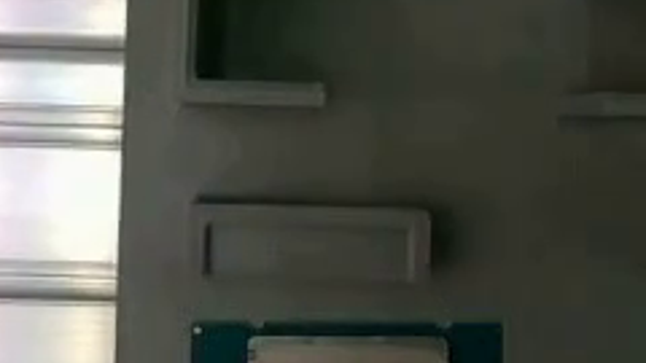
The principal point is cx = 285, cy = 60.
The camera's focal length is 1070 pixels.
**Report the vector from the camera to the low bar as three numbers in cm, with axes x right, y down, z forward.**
[0.7, 4.4, 25.4]

